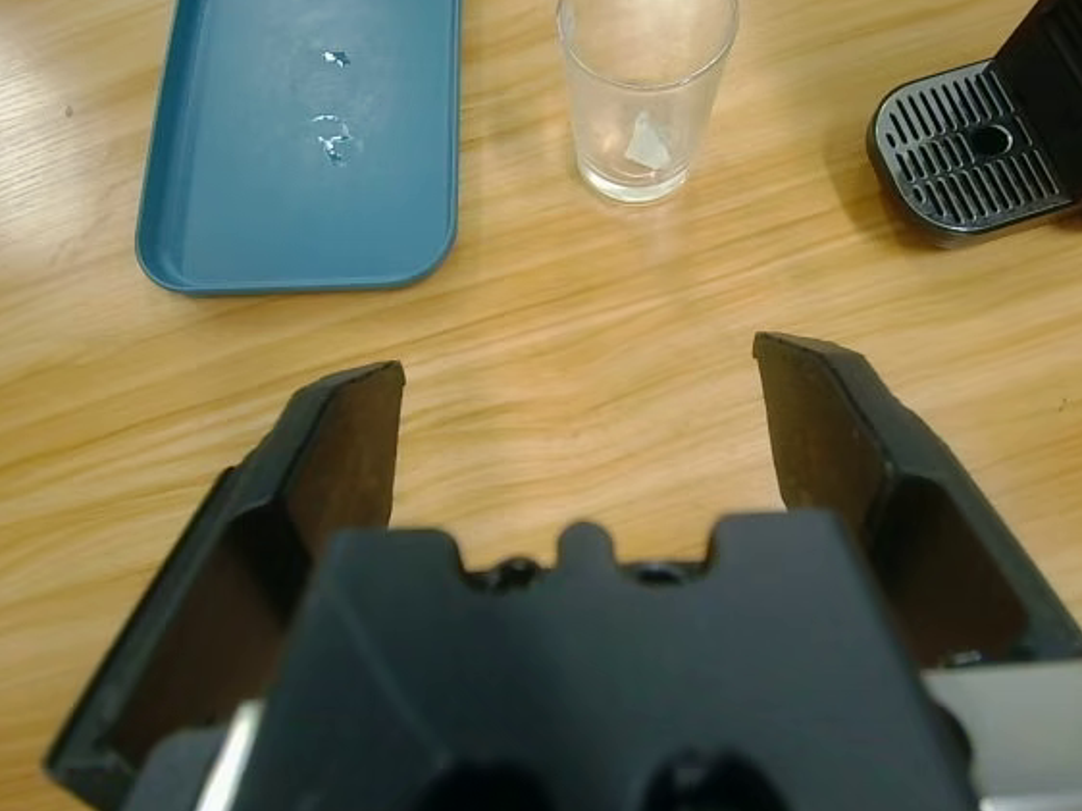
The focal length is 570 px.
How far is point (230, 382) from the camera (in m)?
0.290
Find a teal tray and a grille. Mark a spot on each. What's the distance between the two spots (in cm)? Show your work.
Teal tray: at (307, 99), depth ≈ 32.0 cm
Grille: at (961, 166), depth ≈ 26.7 cm
Offset across the image ≈ 33.8 cm
Depth offset = 32.0 - 26.7 = 5.3 cm
Distance = √(offset across the image² + depth offset²) = √(33.8² + 5.3²) = 34.2 cm
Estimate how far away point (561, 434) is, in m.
0.277
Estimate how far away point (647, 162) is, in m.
0.268
